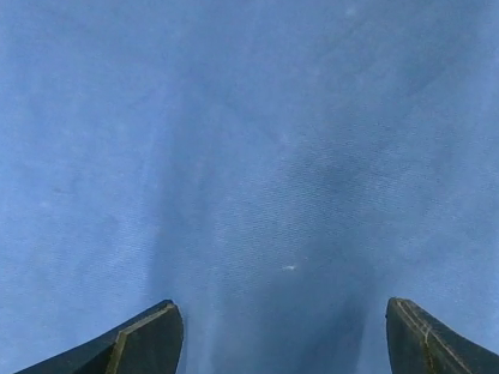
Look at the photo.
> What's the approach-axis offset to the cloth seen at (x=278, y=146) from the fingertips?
5.5cm
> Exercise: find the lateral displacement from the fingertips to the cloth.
left by 0.2cm
